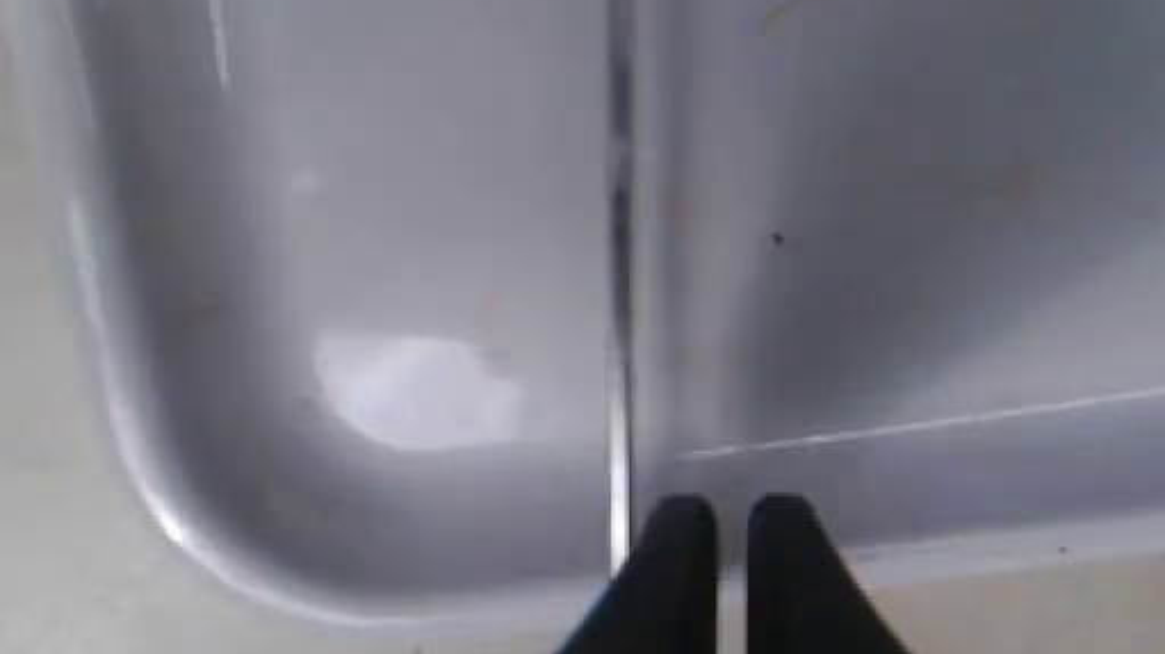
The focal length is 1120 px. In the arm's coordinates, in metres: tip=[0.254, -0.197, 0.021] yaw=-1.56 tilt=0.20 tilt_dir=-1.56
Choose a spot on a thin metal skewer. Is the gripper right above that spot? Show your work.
Thin metal skewer: pixel (625, 429)
Where the gripper would land: (706, 480)
Offset right in the image: about -0.010 m
Offset up in the image: about 0.007 m
Image right, in the arm's axes = (cos(yaw), sin(yaw)) = (cos(-1.56), sin(-1.56)) = (0.011, -1.000)
Image up, in the arm's axes = (-sin(yaw), cos(yaw)) = (1.000, 0.011)
Move = offset right * image right + offset up * image up = -0.010 * (0.011, -1.000) + 0.007 * (1.000, 0.011) = (0.007, 0.010) m
New position = tip + move = (0.254, -0.197) + (0.007, 0.010) = (0.261, -0.187) m
Distance to move = sqrt(0.007^2 + 0.010^2) = 0.012 m
Lined up (within 0.02 m)? 0.012 < 0.02, so yes
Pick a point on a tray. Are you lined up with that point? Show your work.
Tray: pixel (1045, 249)
Where the gripper would land: (706, 480)
Offset right in the image: about 0.042 m
Offset up in the image: about 0.028 m
Image right, in the arm's axes = (cos(yaw), sin(yaw)) = (cos(-1.56), sin(-1.56)) = (0.011, -1.000)
Image up, in the arm's axes = (-sin(yaw), cos(yaw)) = (1.000, 0.011)
Move = offset right * image right + offset up * image up = 0.042 * (0.011, -1.000) + 0.028 * (1.000, 0.011) = (0.028, -0.042) m
New position = tip + move = (0.254, -0.197) + (0.028, -0.042) = (0.282, -0.239) m
Distance to move = sqrt(0.028^2 + (-0.042)^2) = 0.050 m
Lined up (within 0.02 m)? 0.050 >= 0.02, so no
